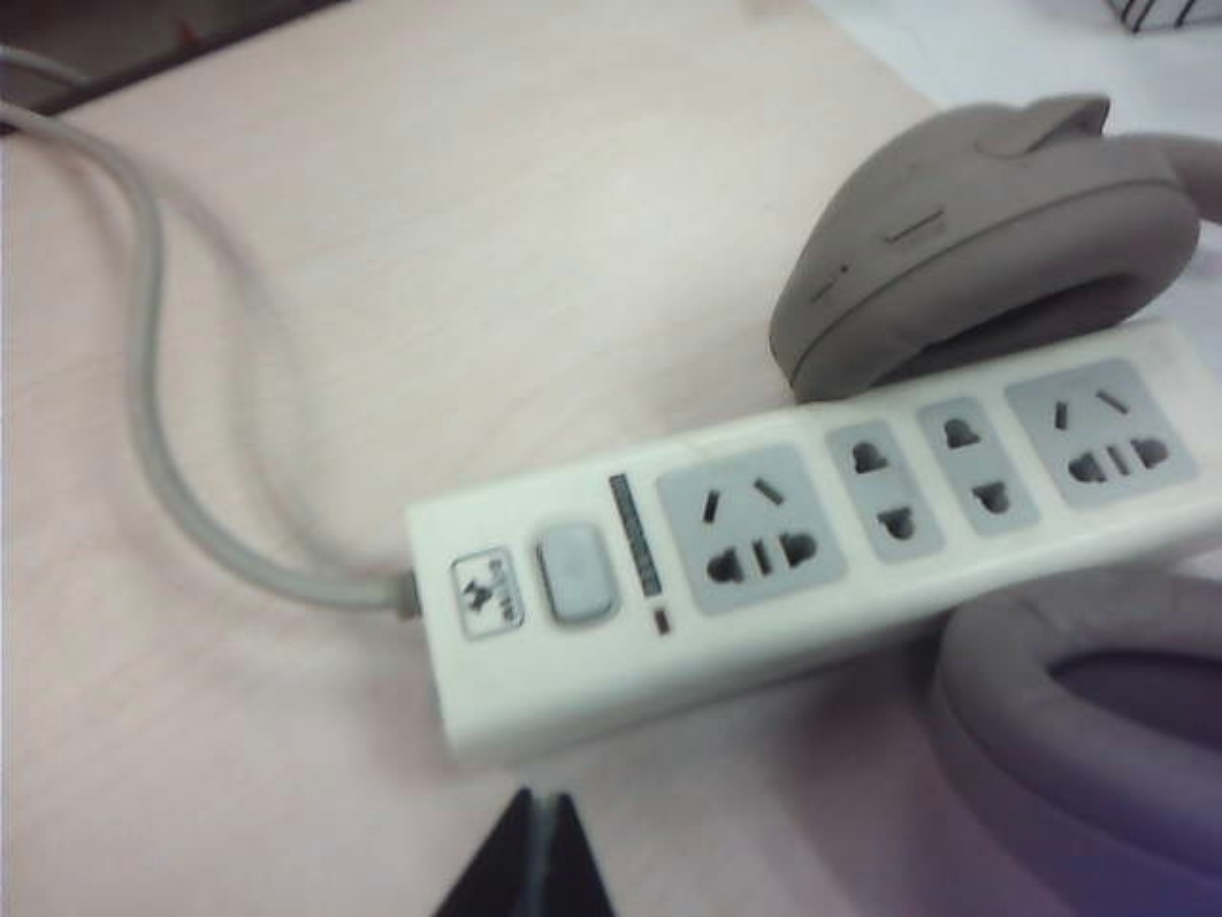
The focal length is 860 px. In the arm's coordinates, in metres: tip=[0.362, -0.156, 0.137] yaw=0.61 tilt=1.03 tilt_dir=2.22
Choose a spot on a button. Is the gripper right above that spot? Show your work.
Button: at (575, 575)
Going straight down, the gripper lands at: (602, 886)
Offset right in the picture ≈ -0.006 m
Offset up in the picture ≈ 0.054 m
Picture right, in the arm's axes = (cos(yaw), sin(yaw)) = (cos(0.61), sin(0.61)) = (0.820, 0.573)
Picture up, in the arm's axes = (-sin(yaw), cos(yaw)) = (-0.573, 0.820)
Move = offset right × picture right + offset up × picture up = -0.006 × (0.820, 0.573) + 0.054 × (-0.573, 0.820) = (-0.036, 0.041) m
New position = tip + move = (0.362, -0.156) + (-0.036, 0.041) = (0.326, -0.115) m
Distance to move = √((-0.036)² + 0.041²) = 0.055 m
Lined up (within 0.02 m)? 0.055 ≥ 0.02, so no
